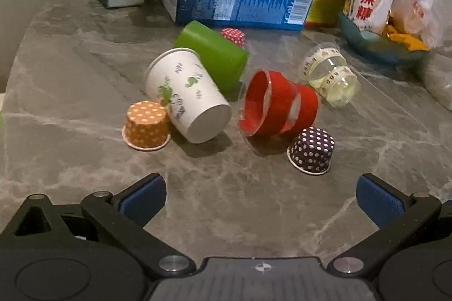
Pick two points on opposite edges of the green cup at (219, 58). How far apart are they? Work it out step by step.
True size ≈ 9.1 cm
Opposite edges: (186, 26), (239, 77)
Size in pixels = sqrt((239 - 186)^2 + (77 - 26)^2) = 74 px
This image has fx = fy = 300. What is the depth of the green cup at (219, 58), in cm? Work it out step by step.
Distance = focal length * true size / size in pixels = 300 * 9.1 / 74 = 36.9 cm
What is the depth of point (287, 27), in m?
0.652
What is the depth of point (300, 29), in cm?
67.3
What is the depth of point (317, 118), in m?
0.386
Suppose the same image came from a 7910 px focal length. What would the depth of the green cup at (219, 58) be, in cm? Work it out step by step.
Distance = focal length * true size / size in pixels = 7910 * 9.1 / 74 = 972.7 cm
